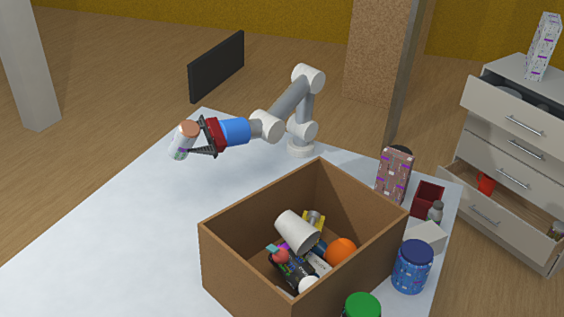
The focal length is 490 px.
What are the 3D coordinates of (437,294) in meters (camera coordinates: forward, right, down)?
(2.032, 0.665, 0.583)

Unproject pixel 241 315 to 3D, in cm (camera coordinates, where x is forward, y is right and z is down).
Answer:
(112.0, -9.4, 36.2)

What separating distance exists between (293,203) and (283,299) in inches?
16.42

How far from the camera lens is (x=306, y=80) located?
151.8 centimetres

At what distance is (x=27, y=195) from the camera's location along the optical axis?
2.431 m

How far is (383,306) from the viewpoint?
1.195 m

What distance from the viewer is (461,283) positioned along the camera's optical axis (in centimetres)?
208.8

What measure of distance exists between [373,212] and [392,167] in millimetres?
248

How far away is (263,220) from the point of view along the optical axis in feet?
4.147

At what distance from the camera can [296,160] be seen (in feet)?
5.498

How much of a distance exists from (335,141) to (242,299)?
1951 millimetres

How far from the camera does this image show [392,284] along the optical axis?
48.89 inches

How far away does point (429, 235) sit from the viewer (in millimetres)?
1302

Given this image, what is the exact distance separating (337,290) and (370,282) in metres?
0.167

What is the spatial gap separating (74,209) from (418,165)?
1928 millimetres

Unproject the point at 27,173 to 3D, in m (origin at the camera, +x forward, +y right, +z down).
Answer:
(2.562, -1.283, 0.080)

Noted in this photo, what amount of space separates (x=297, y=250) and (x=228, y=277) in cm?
17.2

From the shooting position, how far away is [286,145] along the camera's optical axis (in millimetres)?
1702
